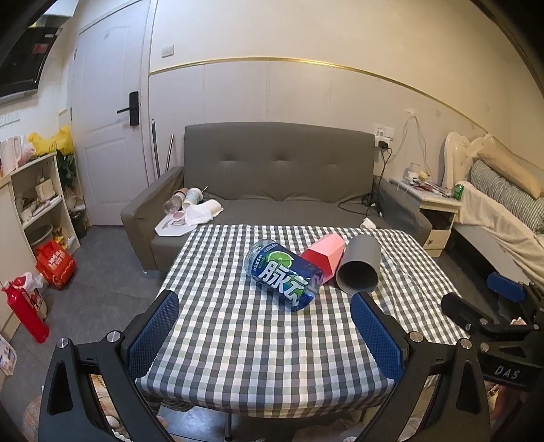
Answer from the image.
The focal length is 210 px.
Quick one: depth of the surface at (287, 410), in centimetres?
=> 17.4 centimetres
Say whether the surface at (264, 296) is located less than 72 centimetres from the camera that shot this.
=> Yes
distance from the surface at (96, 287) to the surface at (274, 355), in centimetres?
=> 124.4 centimetres
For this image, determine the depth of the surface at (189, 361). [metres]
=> 0.211 metres
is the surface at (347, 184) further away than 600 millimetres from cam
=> Yes
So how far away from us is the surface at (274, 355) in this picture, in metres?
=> 0.228 metres
